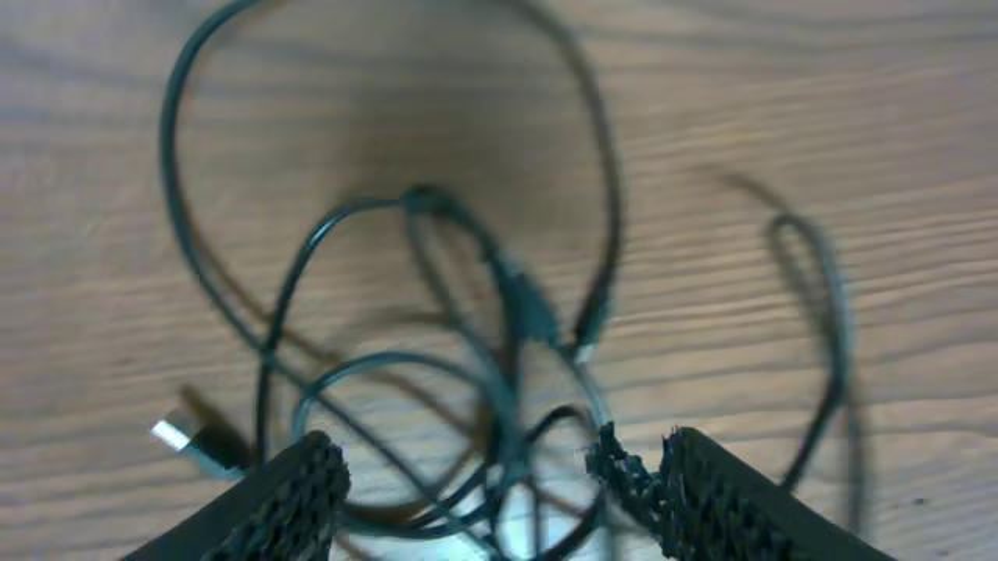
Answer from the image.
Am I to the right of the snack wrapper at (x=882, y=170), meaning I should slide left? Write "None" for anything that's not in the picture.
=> None
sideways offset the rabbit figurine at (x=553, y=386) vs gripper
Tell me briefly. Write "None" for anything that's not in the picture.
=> None
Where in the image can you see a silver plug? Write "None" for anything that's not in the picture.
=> (x=184, y=440)
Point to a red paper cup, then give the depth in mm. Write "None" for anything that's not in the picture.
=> None
